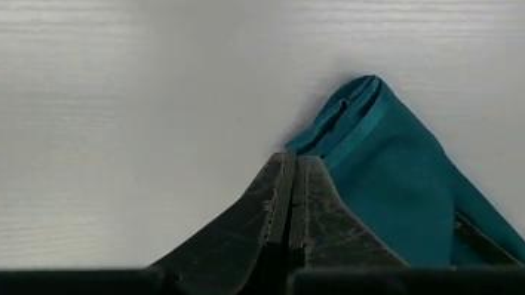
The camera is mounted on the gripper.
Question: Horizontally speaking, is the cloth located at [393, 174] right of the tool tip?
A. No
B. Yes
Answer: B

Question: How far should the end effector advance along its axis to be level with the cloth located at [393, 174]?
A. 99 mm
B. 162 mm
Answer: A

